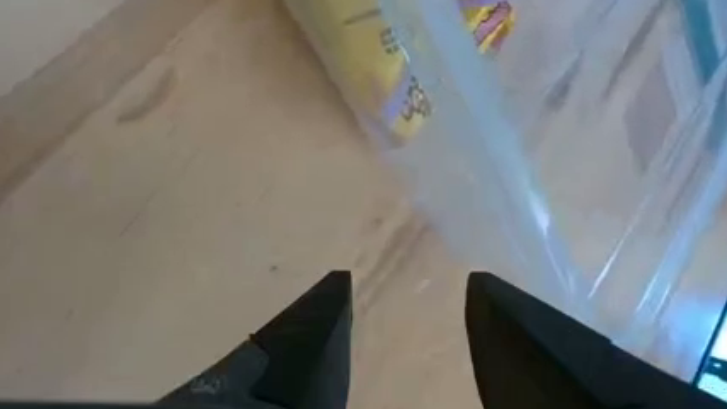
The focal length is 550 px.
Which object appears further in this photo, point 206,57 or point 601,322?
point 601,322

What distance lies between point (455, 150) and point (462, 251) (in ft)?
0.13

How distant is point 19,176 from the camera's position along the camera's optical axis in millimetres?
115

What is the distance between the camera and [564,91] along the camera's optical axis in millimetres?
250

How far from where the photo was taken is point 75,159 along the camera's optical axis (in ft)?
0.40

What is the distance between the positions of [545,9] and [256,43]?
140 millimetres

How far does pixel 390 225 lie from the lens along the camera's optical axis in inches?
7.55

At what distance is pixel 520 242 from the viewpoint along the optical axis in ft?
0.81

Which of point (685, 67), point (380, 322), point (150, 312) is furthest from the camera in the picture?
point (685, 67)

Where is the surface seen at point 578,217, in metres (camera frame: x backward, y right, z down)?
(-0.275, 0.105, 0.006)

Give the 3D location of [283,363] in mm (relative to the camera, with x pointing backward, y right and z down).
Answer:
(-67, -10, 19)

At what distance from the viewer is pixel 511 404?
81mm

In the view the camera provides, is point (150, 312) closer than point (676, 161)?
Yes

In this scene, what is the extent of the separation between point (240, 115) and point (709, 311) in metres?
0.40

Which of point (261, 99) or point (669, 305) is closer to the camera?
point (261, 99)

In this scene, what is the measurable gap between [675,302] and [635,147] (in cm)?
12.9

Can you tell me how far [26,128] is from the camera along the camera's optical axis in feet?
0.38

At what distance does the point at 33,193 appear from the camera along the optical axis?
0.12m

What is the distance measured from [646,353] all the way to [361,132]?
0.917 feet

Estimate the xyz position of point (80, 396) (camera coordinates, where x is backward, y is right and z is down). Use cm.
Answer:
(-13.1, -6.9, 4.6)

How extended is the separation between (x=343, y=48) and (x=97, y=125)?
7.5 cm

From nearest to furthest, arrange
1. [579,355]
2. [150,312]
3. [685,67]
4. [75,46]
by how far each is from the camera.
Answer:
[579,355], [75,46], [150,312], [685,67]

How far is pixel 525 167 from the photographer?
238 mm
